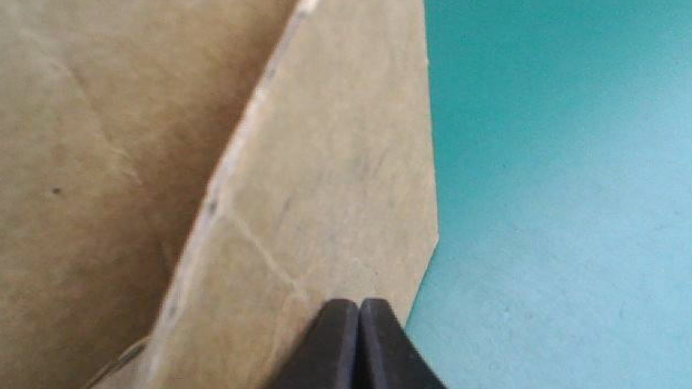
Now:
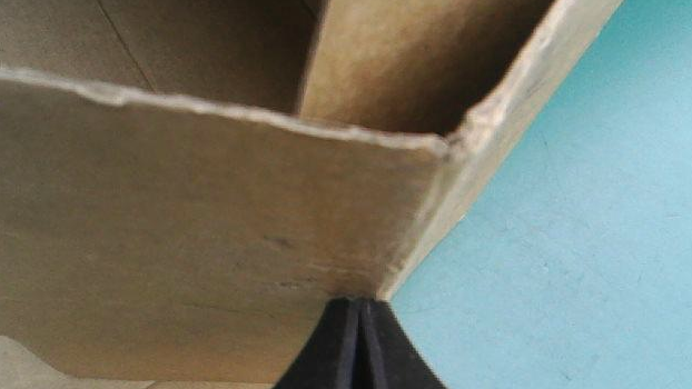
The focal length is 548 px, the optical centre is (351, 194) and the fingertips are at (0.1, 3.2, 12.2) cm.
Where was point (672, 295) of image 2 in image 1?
[664, 327]
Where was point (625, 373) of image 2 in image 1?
out of view
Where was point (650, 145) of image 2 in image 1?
[629, 146]
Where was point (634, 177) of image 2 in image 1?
[612, 188]
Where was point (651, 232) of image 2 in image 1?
[635, 253]
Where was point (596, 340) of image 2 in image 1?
out of view
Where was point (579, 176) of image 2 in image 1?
[544, 197]
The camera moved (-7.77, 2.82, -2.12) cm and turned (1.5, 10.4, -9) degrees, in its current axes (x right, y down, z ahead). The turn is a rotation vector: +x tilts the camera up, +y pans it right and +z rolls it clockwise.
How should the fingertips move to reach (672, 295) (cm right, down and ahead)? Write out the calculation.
Match in image 1: (664, 327)
Lens distortion: small
Corrected for the turn = (664, 327) rotated by (-1.5, -10.4, 9) degrees = (522, 368)
Parallax in x = 522 − 672 = -150 px
Pixels from centre = 522 − 351 = 171 px
Depth = (focal length × move right − pixels from centre × move ahead) ÷ parallax = (548 × (-7.77) − 171 × (-2.12)) ÷ (-150) = (-4257.96 − (-362.52)) ÷ (-150) = -3895.44 ÷ (-150) = 26.0 cm
Right of the camera ≈ 15.0 cm
Down from the camera ≈ 4.7 cm
Offset = (right, down, depth) − fingertips = (15.0, 4.7, 26.0) − (0.1, 3.2, 12.2) = (14.9, 1.5, 13.8) cm
Between the fingers? no
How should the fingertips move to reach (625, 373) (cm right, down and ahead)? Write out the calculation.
Match in image 1: out of view, so can't triangulate
Estimated depth ≈ 24.2 cm
Right of the camera = (x − centre x) × depth ÷ focal length = (625 − 351) × 24.2 ÷ 548 = 12.1 cm
Down from the camera = (y − centre y) × depth ÷ focal length = (373 − 194) × 24.2 ÷ 548 = 7.9 cm
Offset = (right, down, depth) − fingertips = (12.1, 7.9, 24.2) − (0.1, 3.2, 12.2) = (12.0, 4.7, 12.0) cm
Between the fingers? no
